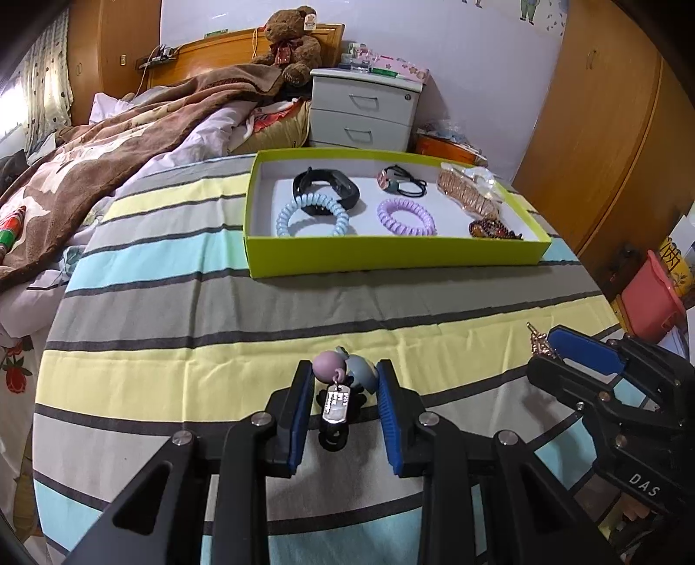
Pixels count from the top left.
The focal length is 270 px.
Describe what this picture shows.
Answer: In a bedroom, black and blue gripper jaws hold a hair tie with round beads over a striped cloth, with a box of hair ties and other accessories behind it and a bed in the background.
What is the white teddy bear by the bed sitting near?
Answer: The teddy bear is brown, not white, and it sits by the wooden headboard next to a pale bedside cabinet.
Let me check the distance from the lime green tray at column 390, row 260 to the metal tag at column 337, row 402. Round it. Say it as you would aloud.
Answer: Eleven centimetres.
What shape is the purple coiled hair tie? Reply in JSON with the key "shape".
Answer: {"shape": "ring"}
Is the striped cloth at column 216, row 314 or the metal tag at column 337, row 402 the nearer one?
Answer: The metal tag.
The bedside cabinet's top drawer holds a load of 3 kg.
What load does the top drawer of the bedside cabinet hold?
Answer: The top drawer holds a load of 3 kg.
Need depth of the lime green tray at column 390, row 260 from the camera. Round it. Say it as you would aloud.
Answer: Eighteen centimetres.
